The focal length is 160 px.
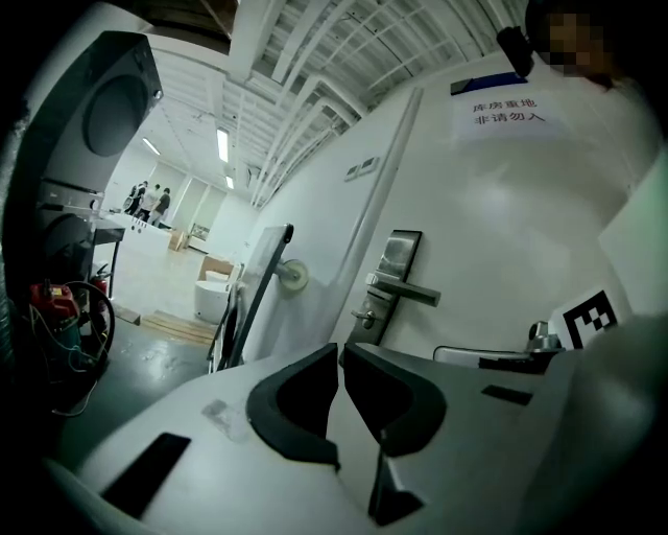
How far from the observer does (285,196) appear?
6.658 feet

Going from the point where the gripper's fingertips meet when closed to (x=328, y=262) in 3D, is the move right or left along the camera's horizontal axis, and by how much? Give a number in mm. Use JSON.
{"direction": "left", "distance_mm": 38}

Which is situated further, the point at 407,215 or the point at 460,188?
the point at 407,215

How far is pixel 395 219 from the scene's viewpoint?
13.94 inches

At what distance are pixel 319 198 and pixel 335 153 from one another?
0.498 meters

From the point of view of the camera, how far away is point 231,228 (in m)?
4.691

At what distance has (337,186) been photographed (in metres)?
0.777

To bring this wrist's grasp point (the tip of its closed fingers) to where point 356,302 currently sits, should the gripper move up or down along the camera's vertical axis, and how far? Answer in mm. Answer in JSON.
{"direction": "down", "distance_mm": 29}

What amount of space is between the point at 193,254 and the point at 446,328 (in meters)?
6.198

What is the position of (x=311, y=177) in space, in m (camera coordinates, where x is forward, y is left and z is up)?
(1.317, 0.227, 0.812)

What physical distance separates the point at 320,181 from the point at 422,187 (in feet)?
2.902

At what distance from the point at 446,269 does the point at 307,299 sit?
0.487m

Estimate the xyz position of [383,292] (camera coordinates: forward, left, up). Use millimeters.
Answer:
(297, -91, -50)

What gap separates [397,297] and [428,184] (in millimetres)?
268

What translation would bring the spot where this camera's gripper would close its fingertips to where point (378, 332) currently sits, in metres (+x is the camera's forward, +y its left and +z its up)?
(0.167, -0.070, -0.071)

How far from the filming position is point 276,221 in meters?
1.913

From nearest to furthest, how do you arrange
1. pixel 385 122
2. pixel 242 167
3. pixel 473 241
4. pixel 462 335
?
pixel 462 335 → pixel 473 241 → pixel 385 122 → pixel 242 167

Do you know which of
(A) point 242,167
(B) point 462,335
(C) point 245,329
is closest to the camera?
(B) point 462,335

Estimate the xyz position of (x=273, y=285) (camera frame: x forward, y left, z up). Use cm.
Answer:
(96.3, 39.8, -12.5)

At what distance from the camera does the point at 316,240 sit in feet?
2.351

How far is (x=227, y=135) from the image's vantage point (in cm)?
164.4

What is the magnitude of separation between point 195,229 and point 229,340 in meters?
5.960

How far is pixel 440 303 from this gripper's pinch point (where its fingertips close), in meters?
0.198

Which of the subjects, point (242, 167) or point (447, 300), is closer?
point (447, 300)

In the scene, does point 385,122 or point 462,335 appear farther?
point 385,122

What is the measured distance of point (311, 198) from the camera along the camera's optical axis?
1.055m

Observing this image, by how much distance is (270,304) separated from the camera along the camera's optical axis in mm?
894
